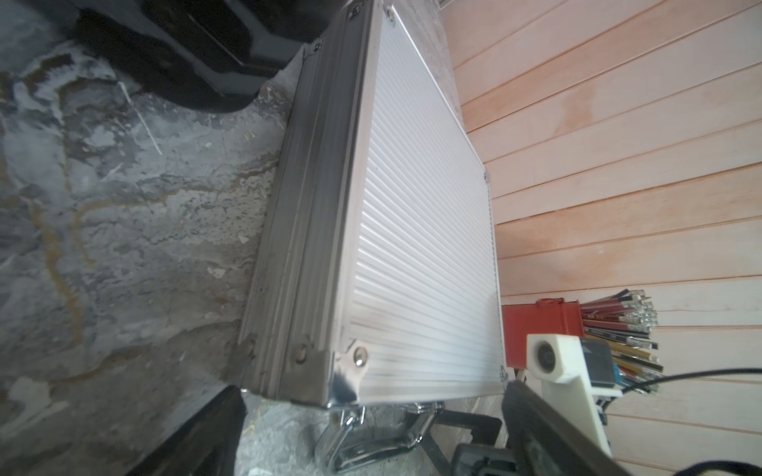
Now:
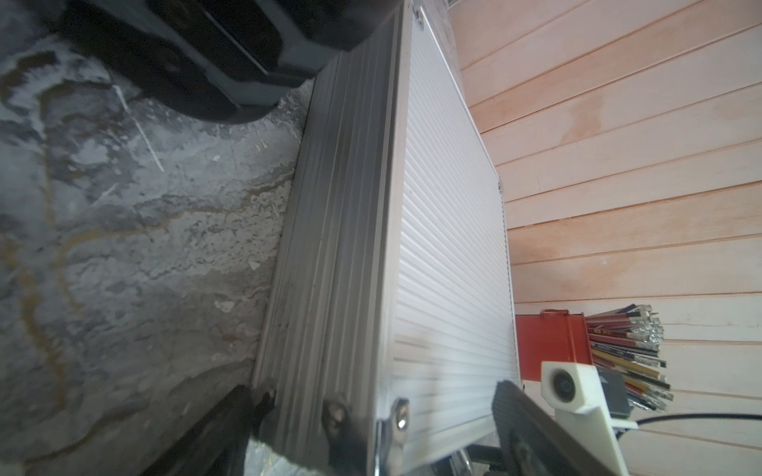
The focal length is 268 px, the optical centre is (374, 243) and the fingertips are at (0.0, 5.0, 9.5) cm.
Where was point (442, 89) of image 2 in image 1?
[416, 80]
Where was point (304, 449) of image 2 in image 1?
[275, 384]
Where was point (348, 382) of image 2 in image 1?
[312, 325]
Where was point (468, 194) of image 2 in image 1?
[448, 180]
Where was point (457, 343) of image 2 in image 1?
[427, 309]
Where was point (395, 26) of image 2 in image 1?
[365, 23]
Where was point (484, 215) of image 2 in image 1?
[464, 200]
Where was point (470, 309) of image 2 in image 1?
[442, 281]
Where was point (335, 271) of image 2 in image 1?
[310, 238]
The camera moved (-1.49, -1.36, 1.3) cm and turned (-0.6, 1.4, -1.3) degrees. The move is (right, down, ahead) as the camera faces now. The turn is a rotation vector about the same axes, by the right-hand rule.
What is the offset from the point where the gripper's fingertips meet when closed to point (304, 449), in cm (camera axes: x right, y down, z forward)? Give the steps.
In image 1: (275, 384)
Lens distortion: small
Without the rotation = (275, 384) rotated by (0.6, -1.4, 1.3) degrees = (265, 379)
Shift in y = 379 - 449 = -70 px
Pixels from centre = 379 - 243 = 136 px
Depth = (focal length * move down - pixels from centre * move ahead) / shift = (268 * (-1.36) - 136 * 1.3) / (-70) = (-364.48 - 176.8) / (-70) = -541.28 / (-70) = 7.7 cm
Right of the camera: about -2.0 cm
Down from the camera: about 5.6 cm
From the fingertips = (right, down, depth) - fingertips = (-2.0, 5.6, 7.7) - (0.0, 5.0, 9.5) = (-2.0, 0.6, -1.8) cm
Between the fingers? maybe
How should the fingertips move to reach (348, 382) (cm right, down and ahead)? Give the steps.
In image 1: (312, 325)
Lens distortion: small
Without the rotation = (312, 325) rotated by (0.6, -1.4, 1.3) degrees = (303, 321)
Shift in y = 321 - 382 = -61 px
Pixels from centre = 321 - 243 = 78 px
Depth = (focal length * move down - pixels from centre * move ahead) / shift = (268 * (-1.36) - 78 * 1.3) / (-61) = (-364.48 - 101.4) / (-61) = -465.88 / (-61) = 7.6 cm
Right of the camera: about -0.7 cm
Down from the camera: about 3.7 cm
From the fingertips = (right, down, depth) - fingertips = (-0.7, 3.7, 7.6) - (0.0, 5.0, 9.5) = (-0.7, -1.3, -1.9) cm
Between the fingers? no
